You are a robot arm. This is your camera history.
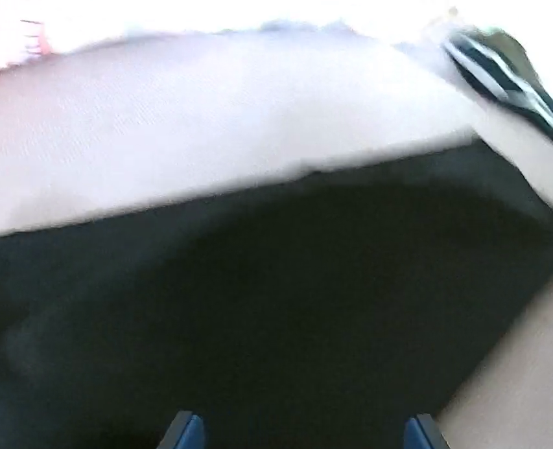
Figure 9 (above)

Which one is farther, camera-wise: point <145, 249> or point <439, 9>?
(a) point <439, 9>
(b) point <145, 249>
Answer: (a)
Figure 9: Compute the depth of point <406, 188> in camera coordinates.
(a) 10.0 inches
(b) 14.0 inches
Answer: (b)
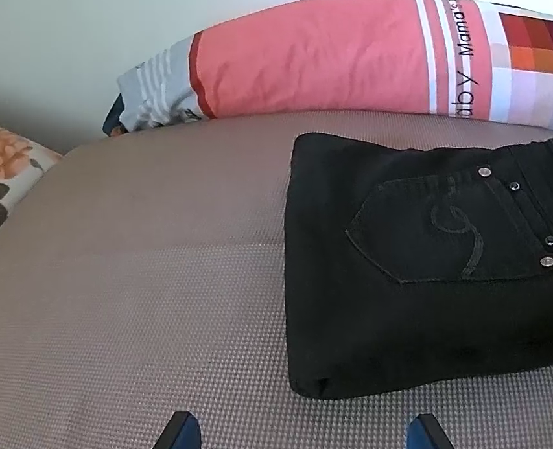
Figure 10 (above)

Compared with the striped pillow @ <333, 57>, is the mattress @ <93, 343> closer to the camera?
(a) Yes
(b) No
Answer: (a)
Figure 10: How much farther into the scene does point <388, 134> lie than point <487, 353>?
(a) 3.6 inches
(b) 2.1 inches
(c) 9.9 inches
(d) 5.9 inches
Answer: (c)
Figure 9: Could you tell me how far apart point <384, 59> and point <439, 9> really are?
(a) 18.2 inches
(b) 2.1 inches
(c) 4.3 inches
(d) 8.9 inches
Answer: (a)
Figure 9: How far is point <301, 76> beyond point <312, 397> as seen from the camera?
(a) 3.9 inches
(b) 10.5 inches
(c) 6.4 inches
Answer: (b)
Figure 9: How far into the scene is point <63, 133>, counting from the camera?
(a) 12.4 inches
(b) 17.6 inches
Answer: (a)
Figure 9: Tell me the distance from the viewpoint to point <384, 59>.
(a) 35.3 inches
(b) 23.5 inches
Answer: (b)
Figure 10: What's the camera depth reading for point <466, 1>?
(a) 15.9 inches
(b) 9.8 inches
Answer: (a)
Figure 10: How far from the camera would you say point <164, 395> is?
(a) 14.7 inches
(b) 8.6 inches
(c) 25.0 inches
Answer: (b)
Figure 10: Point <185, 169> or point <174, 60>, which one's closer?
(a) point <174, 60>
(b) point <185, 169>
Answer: (b)
